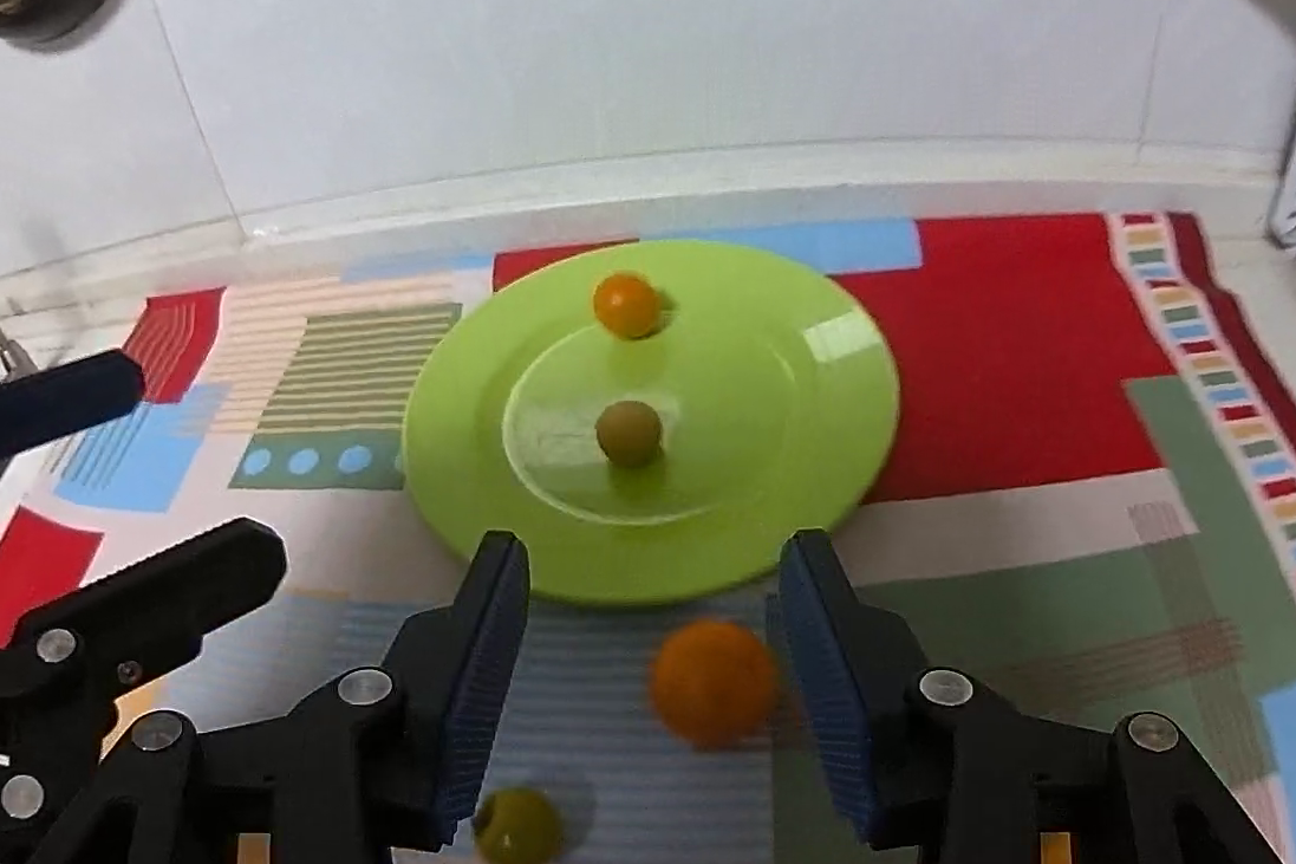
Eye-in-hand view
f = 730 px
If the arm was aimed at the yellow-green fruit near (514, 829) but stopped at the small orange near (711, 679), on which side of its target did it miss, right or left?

right

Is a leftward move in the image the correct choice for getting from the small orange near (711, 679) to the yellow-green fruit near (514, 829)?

yes

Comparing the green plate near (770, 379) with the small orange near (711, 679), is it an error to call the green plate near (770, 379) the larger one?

no

